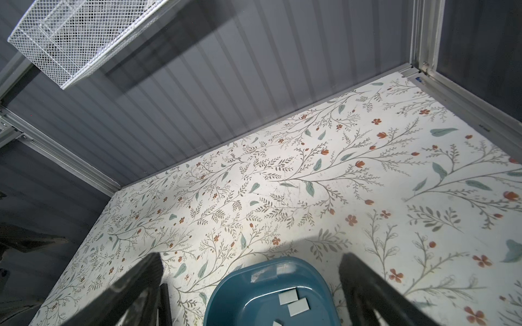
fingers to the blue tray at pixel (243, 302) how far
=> about 0.237 metres
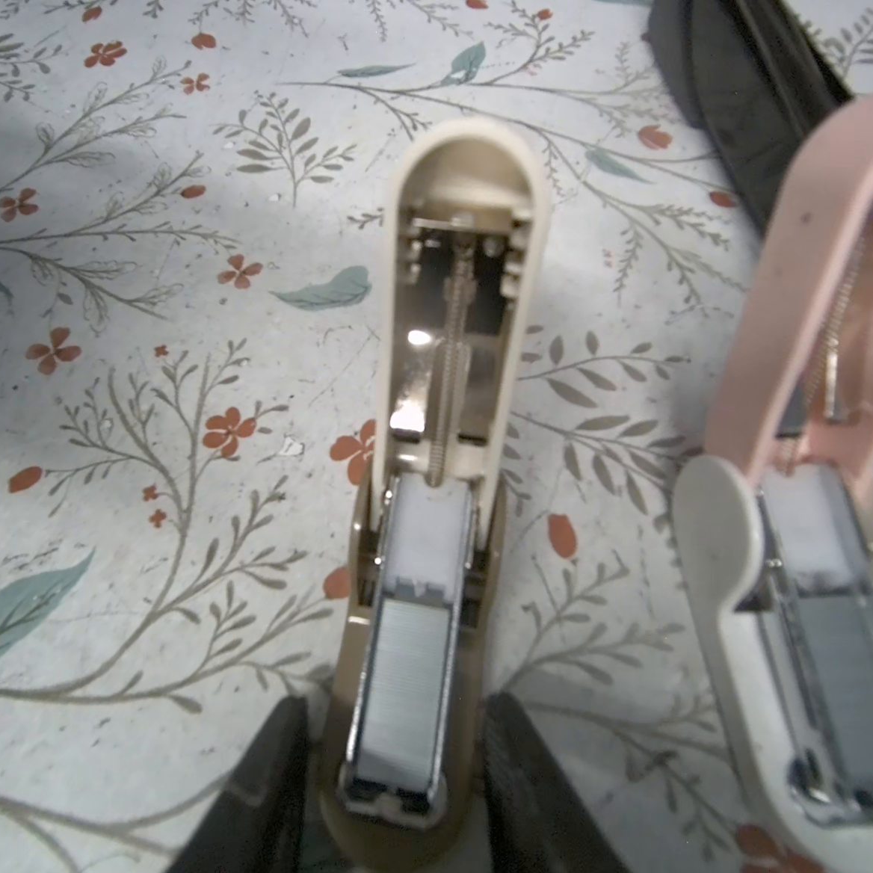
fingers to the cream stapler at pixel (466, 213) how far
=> about 0.084 metres
